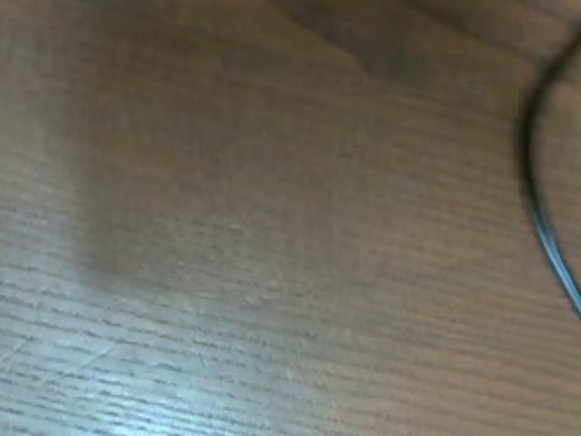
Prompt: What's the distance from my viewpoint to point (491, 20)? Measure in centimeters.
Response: 19.5 cm

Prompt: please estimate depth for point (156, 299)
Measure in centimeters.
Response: 18.4 cm

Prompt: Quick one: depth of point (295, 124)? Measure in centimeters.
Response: 18.7 cm

